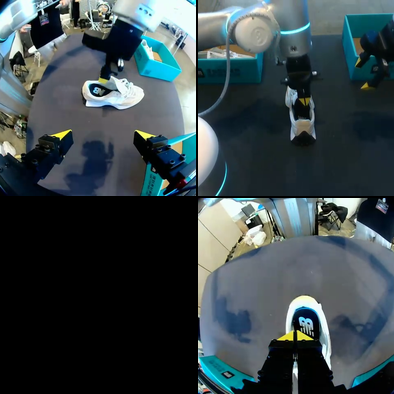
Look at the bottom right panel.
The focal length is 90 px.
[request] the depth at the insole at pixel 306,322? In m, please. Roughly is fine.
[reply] Around 0.18 metres.
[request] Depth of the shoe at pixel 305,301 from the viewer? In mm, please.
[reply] Around 160 millimetres.
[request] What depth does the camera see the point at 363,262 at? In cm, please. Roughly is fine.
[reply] Around 27 centimetres.
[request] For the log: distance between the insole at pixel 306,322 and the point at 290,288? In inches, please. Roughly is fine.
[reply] Around 6 inches.
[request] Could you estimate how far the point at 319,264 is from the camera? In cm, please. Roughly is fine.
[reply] Around 30 centimetres.
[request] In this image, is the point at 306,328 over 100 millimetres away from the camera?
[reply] Yes.
